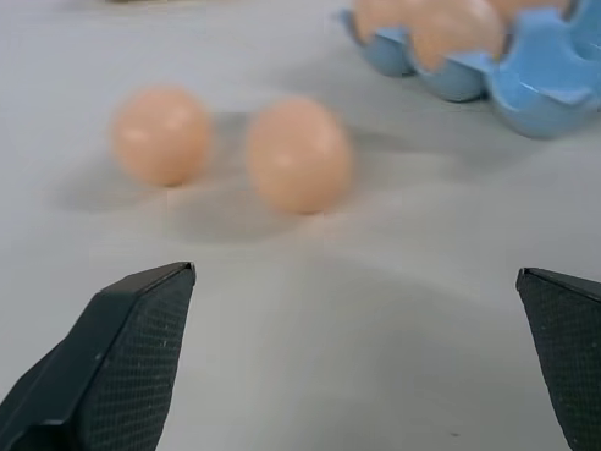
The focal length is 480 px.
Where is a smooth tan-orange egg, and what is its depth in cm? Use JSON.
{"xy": [455, 22], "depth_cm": 19.7}
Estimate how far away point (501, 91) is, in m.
0.199
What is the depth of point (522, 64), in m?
0.199
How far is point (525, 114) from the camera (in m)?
0.197
